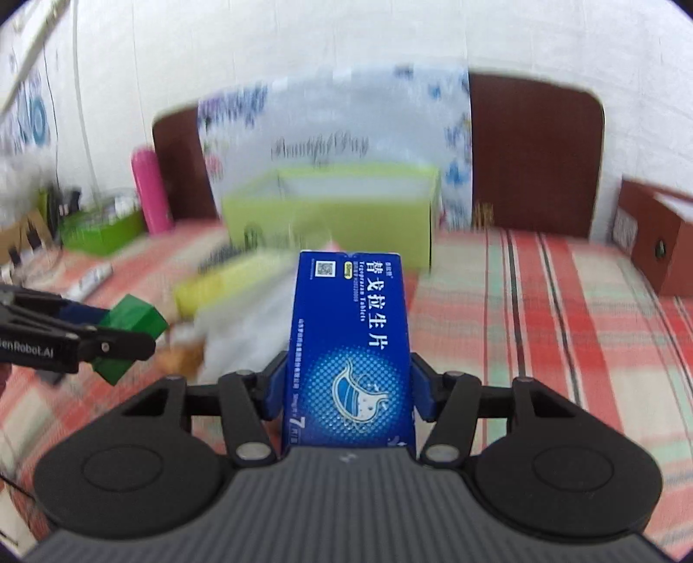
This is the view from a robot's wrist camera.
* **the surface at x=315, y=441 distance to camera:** 10.4 centimetres
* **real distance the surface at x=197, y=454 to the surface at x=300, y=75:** 53.1 centimetres
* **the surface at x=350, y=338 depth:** 13.1 centimetres
